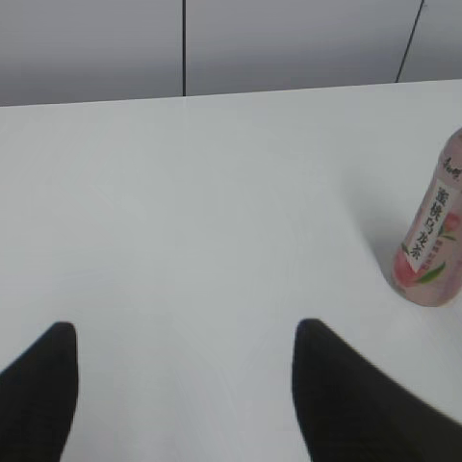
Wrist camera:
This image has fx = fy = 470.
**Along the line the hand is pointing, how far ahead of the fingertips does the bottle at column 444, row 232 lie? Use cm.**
About 23 centimeters along the axis.

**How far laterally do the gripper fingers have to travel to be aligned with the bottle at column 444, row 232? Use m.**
From here, 0.20 meters to the right.

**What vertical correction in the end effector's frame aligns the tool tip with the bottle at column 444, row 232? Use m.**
Move the gripper 0.06 meters down.

